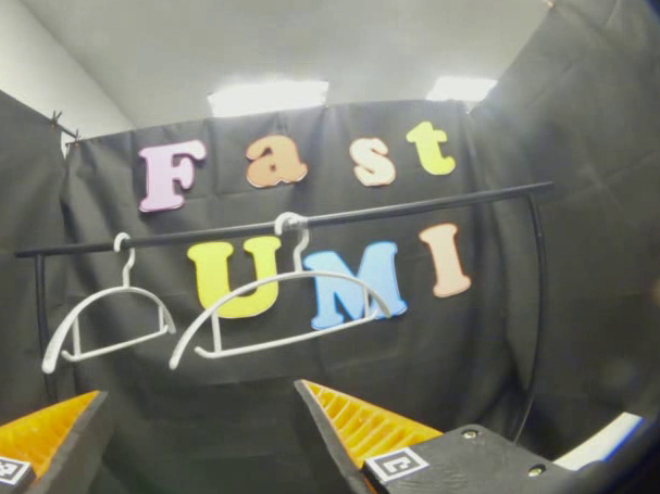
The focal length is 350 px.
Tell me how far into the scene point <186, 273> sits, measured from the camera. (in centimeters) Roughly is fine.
approximately 111 cm
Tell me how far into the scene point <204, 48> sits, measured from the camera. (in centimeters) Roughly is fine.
approximately 216 cm
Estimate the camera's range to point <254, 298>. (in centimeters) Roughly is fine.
approximately 113 cm
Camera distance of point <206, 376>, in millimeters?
approximately 1026 mm
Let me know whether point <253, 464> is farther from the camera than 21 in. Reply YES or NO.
YES
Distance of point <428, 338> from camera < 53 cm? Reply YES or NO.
NO
